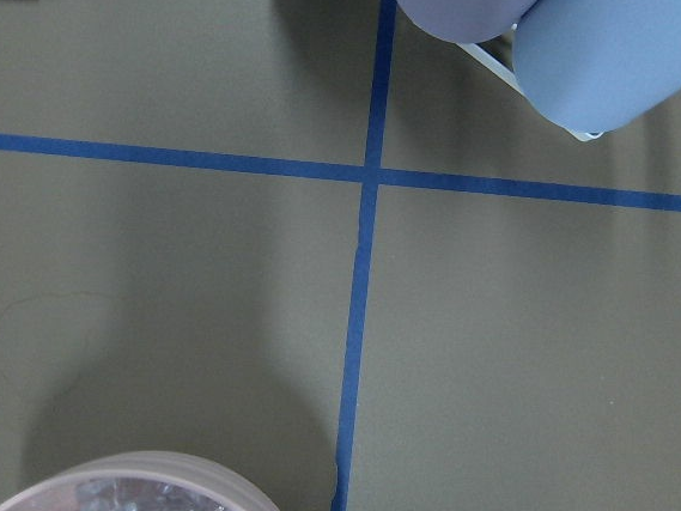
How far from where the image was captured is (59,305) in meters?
0.348

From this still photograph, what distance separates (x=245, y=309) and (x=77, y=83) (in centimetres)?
17.6

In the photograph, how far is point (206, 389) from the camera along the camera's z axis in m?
0.351

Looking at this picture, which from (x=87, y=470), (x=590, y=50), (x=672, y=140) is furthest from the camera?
(x=672, y=140)

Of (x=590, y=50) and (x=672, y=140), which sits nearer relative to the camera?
(x=590, y=50)

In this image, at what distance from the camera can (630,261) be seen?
1.136ft

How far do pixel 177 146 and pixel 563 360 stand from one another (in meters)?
0.275

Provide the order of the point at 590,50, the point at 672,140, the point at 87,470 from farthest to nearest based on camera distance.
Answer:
the point at 672,140
the point at 87,470
the point at 590,50

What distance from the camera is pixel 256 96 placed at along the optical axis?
1.113 feet

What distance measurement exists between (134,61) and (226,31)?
60 millimetres

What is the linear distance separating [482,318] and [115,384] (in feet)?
0.773

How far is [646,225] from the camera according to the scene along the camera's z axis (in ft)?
1.131

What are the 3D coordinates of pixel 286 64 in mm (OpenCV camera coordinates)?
(-33, -118, 338)

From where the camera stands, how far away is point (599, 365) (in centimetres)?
35.1

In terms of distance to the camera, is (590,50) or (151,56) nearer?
(590,50)

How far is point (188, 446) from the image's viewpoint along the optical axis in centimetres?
35.4

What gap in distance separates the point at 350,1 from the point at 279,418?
0.863 ft

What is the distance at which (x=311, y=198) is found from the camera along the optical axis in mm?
344

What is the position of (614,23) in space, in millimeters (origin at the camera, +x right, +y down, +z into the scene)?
(106, -90, 213)

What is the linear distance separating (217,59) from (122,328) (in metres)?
0.179

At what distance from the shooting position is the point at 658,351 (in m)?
0.350

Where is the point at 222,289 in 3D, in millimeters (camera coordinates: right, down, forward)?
(-75, 21, 347)

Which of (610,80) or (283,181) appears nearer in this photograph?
(610,80)
